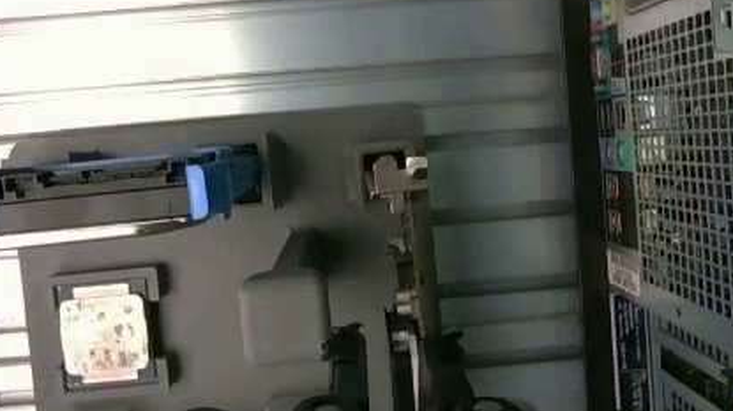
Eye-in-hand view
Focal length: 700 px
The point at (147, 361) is two centimetres above the work surface.
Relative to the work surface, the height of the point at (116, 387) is two centimetres.
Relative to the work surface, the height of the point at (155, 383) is two centimetres.
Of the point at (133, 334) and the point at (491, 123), the point at (133, 334) is higher.
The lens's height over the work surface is thirty-seven centimetres.
